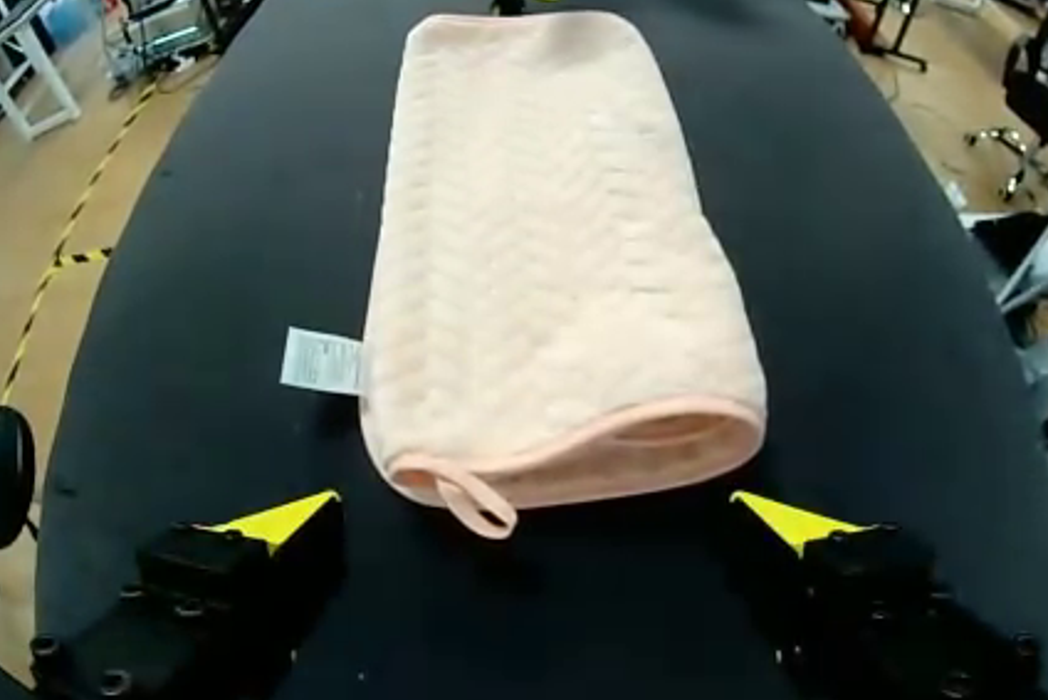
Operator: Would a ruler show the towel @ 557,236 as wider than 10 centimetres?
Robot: yes
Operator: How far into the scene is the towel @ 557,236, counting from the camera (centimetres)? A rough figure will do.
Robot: Estimated at 26 centimetres.
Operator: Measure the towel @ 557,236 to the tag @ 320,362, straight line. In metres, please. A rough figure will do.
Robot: Around 0.13 metres.
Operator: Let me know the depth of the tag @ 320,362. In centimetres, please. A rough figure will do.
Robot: I'd estimate 24 centimetres.
